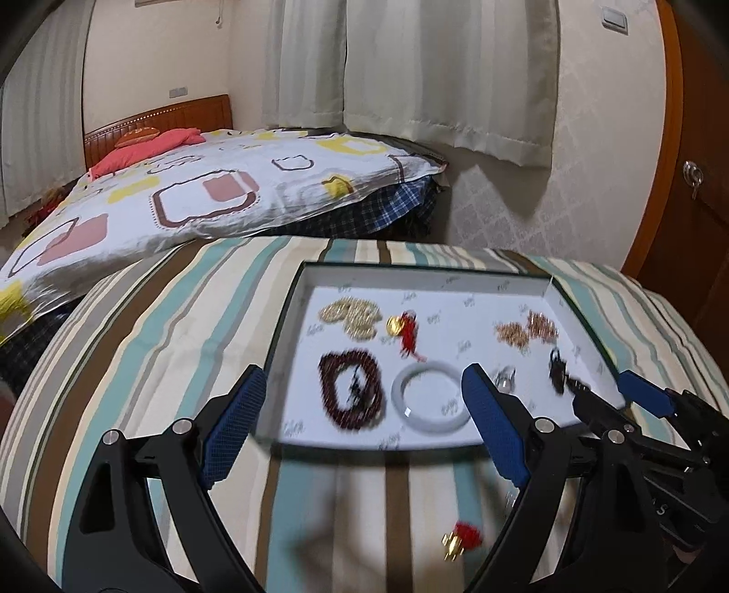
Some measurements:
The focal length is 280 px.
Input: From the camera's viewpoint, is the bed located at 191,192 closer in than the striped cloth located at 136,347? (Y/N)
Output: N
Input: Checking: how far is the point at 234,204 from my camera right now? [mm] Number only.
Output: 553
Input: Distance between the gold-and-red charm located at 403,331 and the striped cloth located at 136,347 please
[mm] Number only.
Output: 291
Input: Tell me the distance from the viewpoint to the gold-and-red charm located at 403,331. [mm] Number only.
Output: 272
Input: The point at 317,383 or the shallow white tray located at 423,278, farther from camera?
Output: shallow white tray located at 423,278
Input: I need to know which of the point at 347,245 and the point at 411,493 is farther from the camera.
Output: point at 347,245
